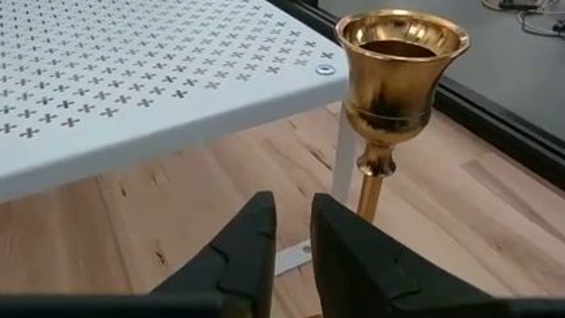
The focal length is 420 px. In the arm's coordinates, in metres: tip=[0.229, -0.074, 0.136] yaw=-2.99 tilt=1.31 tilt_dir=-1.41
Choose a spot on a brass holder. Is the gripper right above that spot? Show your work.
Brass holder: pixel (389, 97)
Going straight down, the gripper lands at: (289, 253)
Gap right in the image ≈ 0.024 m
Gap up in the image ≈ 0.012 m
Image right, in the arm's axes = (cos(yaw), sin(yaw)) = (cos(-2.99), sin(-2.99)) = (-0.989, -0.151)
Image up, in the arm's axes = (-sin(yaw), cos(yaw)) = (0.151, -0.989)
Move = gap right × image right + gap up × image up = 0.024 × (-0.989, -0.151) + 0.012 × (0.151, -0.989) = (-0.022, -0.015) m
Goal = tip + move = (0.229, -0.074) + (-0.022, -0.015) = (0.207, -0.089) m
Length of the move = √((-0.022)² + (-0.015)²) = 0.027 m
Lined up (within 0.02 m)? 0.027 ≥ 0.02, so no
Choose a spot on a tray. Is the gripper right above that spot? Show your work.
Tray: pixel (83, 44)
Going straight down, the gripper lands at: (289, 253)
Gap right in the image ≈ -0.104 m
Gap up in the image ≈ 0.138 m
Image right, in the arm's axes = (cos(yaw), sin(yaw)) = (cos(-2.99), sin(-2.99)) = (-0.989, -0.151)
Image up, in the arm's axes = (-sin(yaw), cos(yaw)) = (0.151, -0.989)
Move = gap right × image right + gap up × image up = -0.104 × (-0.989, -0.151) + 0.138 × (0.151, -0.989) = (0.124, -0.121) m
Goal = tip + move = (0.229, -0.074) + (0.124, -0.121) = (0.353, -0.195) m
Length of the move = √(0.124² + (-0.121)²) = 0.173 m
Lined up (within 0.02 m)? 0.173 ≥ 0.02, so no
